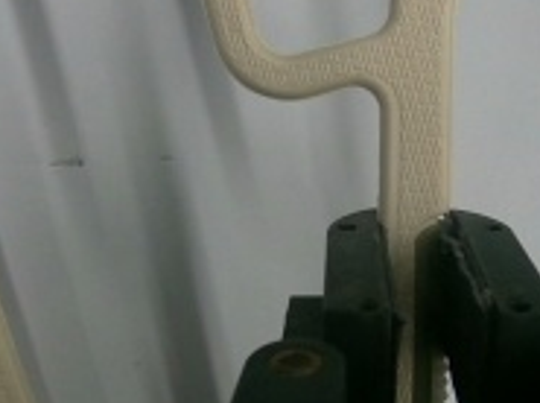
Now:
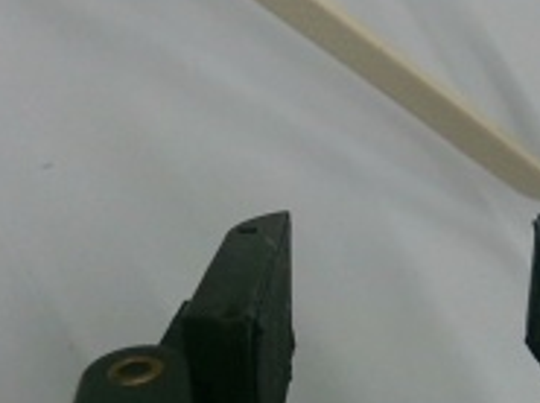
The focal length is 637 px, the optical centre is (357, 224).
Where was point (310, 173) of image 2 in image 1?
hidden
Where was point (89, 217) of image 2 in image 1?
[194, 226]
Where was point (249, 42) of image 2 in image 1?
hidden
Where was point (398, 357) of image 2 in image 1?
out of view
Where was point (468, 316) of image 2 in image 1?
out of view
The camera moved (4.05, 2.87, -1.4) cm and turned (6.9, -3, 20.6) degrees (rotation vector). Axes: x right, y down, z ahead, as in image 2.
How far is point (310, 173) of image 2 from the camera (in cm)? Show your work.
Match in image 1: hidden, so can't triangulate
Estimated depth ≈ 18.0 cm
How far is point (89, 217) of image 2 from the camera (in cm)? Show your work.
Match in image 1: (194, 226)
Lens distortion: small
With the camera's turn undone = (194, 226) rotated by (-6.9, 3, -20.6) degrees = (251, 353)
Disparity in x = 251 - 89 = 162 px
Pixels from centre = 251 - 357 = -106 px
Depth = (focal length · move right - pixels from centre · move ahead) / disparity = (637 · 4.05 - (-106) · (-1.4)) / 162 = (2579.85 - 148.4) / 162 = 2431.45 / 162 = 15.0 cm
